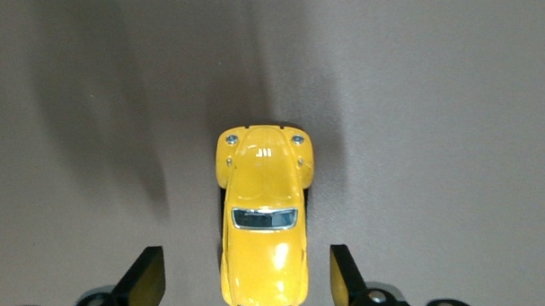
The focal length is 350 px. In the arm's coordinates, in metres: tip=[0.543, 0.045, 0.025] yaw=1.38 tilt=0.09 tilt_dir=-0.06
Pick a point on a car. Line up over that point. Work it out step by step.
Car: at (261, 222)
Where the gripper would land: (247, 255)
Offset right in the image ≈ 0.008 m
Offset up in the image ≈ 0.023 m
Image right, in the arm's axes = (cos(yaw), sin(yaw)) = (cos(1.38), sin(1.38)) = (0.190, 0.982)
Image up, in the arm's axes = (-sin(yaw), cos(yaw)) = (-0.982, 0.190)
Move = offset right × image right + offset up × image up = 0.008 × (0.190, 0.982) + 0.023 × (-0.982, 0.190) = (-0.021, 0.012) m
Goal = tip + move = (0.543, 0.045) + (-0.021, 0.012) = (0.522, 0.057) m
Length of the move = √((-0.021)² + 0.012²) = 0.024 m
Lined up already (within 0.02 m)? 0.024 ≥ 0.02, so no
